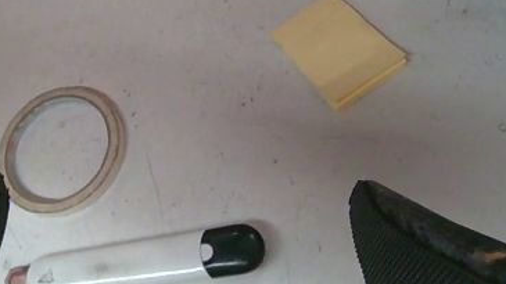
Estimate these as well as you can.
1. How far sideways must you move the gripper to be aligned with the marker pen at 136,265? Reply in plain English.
To line the gripper up with the marker pen at 136,265, it needs to move 2.7 cm left.
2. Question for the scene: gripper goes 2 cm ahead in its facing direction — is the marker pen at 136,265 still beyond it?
Yes.
